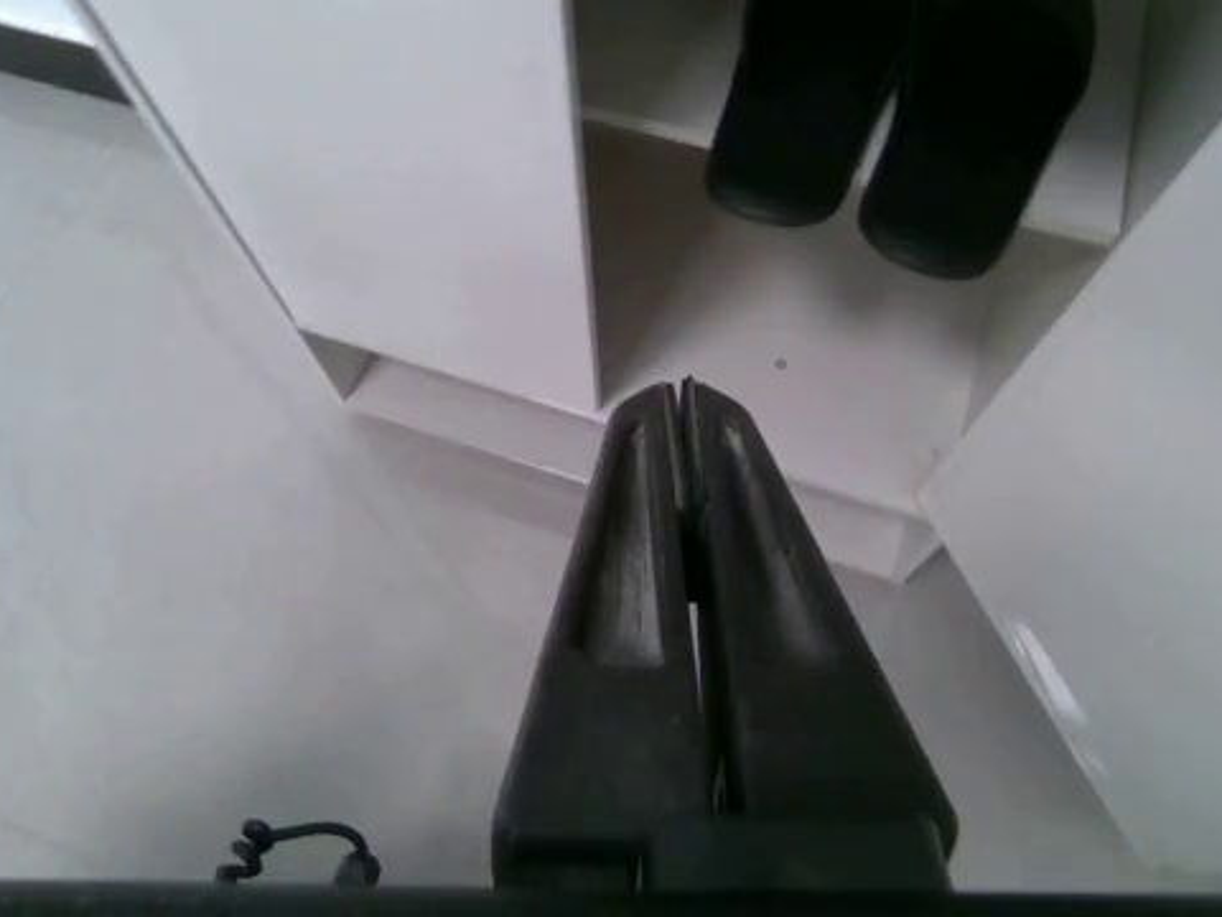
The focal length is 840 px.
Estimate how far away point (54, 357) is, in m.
0.878
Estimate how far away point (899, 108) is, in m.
0.450
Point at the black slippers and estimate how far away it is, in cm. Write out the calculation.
Pixel: (803, 115)
Endpoints: (731, 84), (874, 122)
Span in pixels = √((874 − 731)² + (122 − 84)²) = 148 px
Real span ≈ 8.2 cm
Distance from the camera = focal length × real span ÷ span in pixels = 840 × 8.2 ÷ 148 = 46.5 cm
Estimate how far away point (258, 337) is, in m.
0.875
